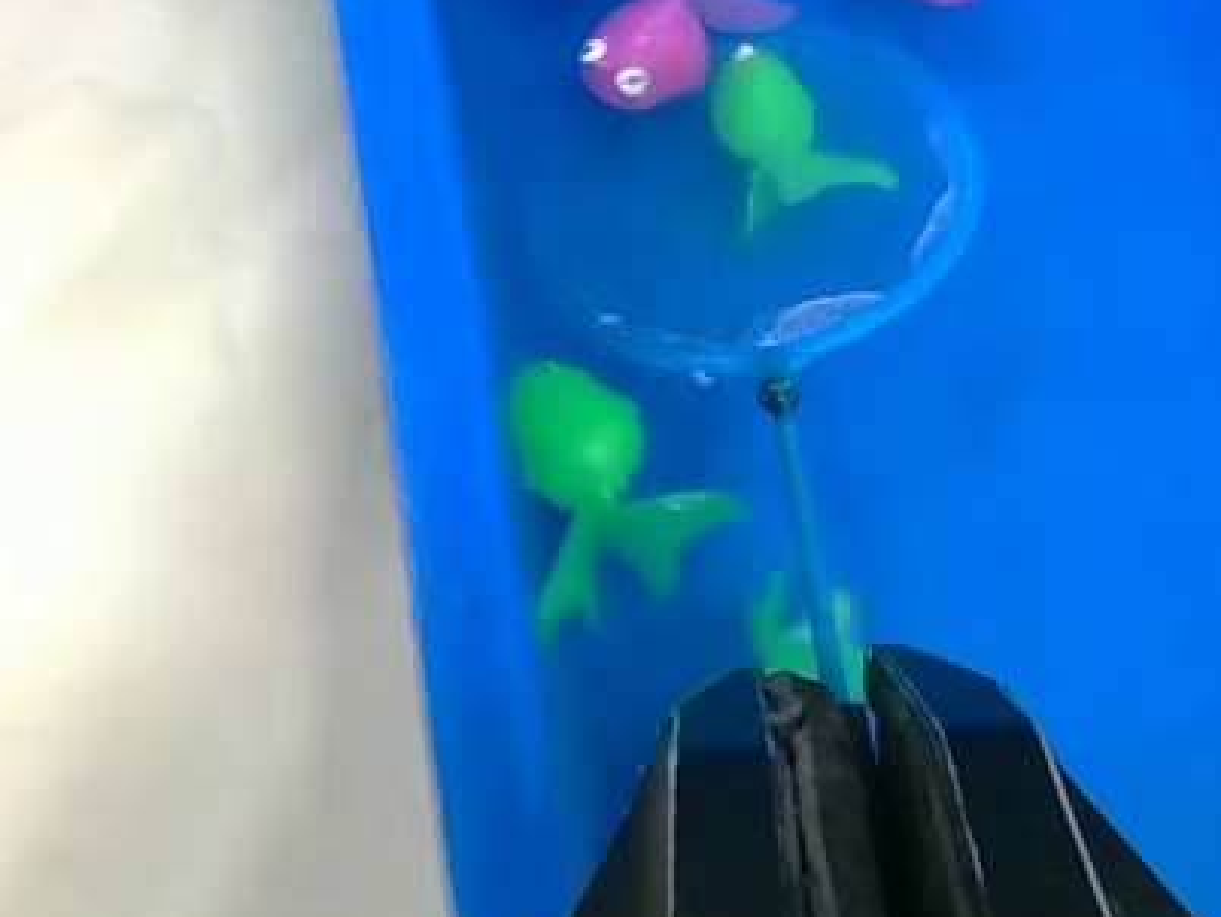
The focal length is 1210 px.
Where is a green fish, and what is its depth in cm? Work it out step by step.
Position in the image: (782, 122)
Edges: (770, 50), (817, 195)
Span in pixels = sqrt((817 - 770)^2 + (195 - 50)^2) = 152 px
True span: about 2.3 cm
Distance = focal length * true span / span in pixels = 1210 * 2.3 / 152 = 18.3 cm
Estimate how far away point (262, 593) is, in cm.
19.5
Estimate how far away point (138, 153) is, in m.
0.22
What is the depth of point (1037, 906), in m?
0.06
